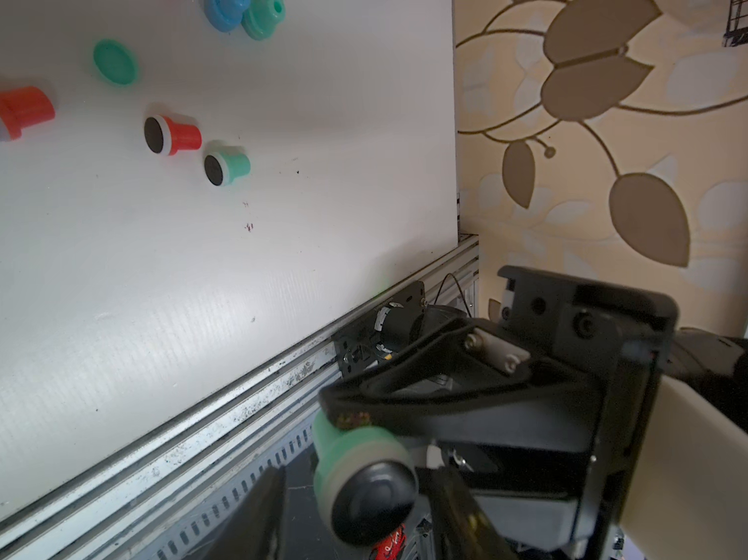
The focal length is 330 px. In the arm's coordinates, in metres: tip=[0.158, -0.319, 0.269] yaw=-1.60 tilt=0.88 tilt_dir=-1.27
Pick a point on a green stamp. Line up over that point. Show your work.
Green stamp: at (362, 478)
Where the gripper would land: (361, 483)
Gap right in the image ≈ -0.004 m
Gap up in the image ≈ 0.006 m
Image right, in the arm's axes = (cos(yaw), sin(yaw)) = (cos(-1.60), sin(-1.60)) = (-0.029, -1.000)
Image up, in the arm's axes = (-sin(yaw), cos(yaw)) = (1.000, -0.029)
Move = gap right × image right + gap up × image up = -0.004 × (-0.029, -1.000) + 0.006 × (1.000, -0.029) = (0.006, 0.004) m
Target = tip + move = (0.158, -0.319) + (0.006, 0.004) = (0.164, -0.315) m
Distance to move = √(0.006² + 0.004²) = 0.007 m
Already lined up (within 0.02 m)? 0.007 < 0.02, so yes
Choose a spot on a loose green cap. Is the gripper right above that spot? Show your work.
Loose green cap: at (115, 61)
Where the gripper would land: (361, 483)
Gap right in the image ≈ 0.020 m (measured in the arm's xy plane; from this camera angle, the point appears left of the landing spot)
Gap up in the image ≈ 0.170 m
Image right, in the arm's axes = (cos(yaw), sin(yaw)) = (cos(-1.60), sin(-1.60)) = (-0.029, -1.000)
Image up, in the arm's axes = (-sin(yaw), cos(yaw)) = (1.000, -0.029)
Move = gap right × image right + gap up × image up = 0.020 × (-0.029, -1.000) + 0.170 × (1.000, -0.029) = (0.169, -0.025) m
Target = tip + move = (0.158, -0.319) + (0.169, -0.025) = (0.327, -0.344) m
Distance to move = √(0.169² + (-0.025)²) = 0.171 m
Lined up (within 0.02 m)? 0.171 ≥ 0.02, so no
